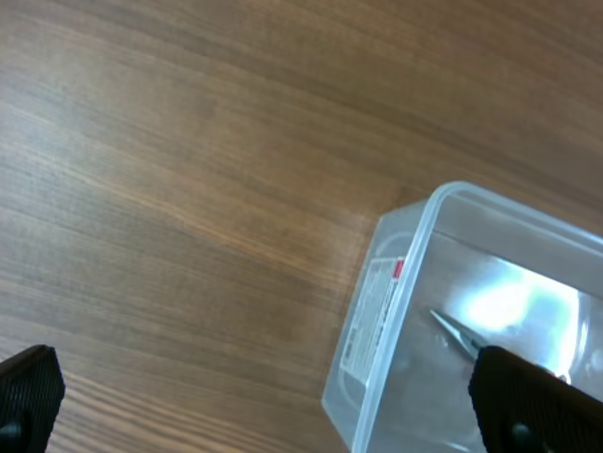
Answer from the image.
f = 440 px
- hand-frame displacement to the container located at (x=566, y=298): Right by 0.26 metres, down by 0.16 metres and forward by 0.24 metres.
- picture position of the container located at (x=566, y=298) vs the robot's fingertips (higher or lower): Higher.
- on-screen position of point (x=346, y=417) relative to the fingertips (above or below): Below.
